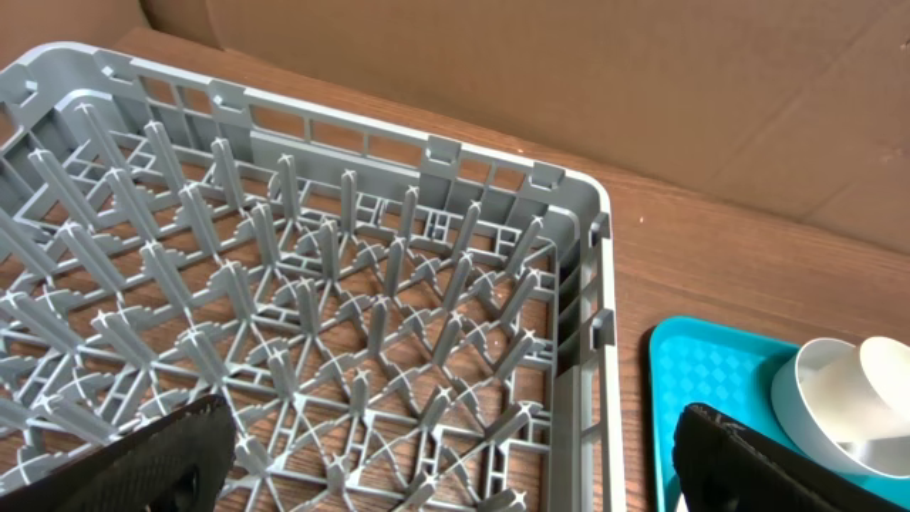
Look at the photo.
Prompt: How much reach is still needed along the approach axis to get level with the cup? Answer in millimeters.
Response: Roughly 213 millimetres ahead of the tips.

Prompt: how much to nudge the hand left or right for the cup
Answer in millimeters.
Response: About 323 millimetres to the right, I think.

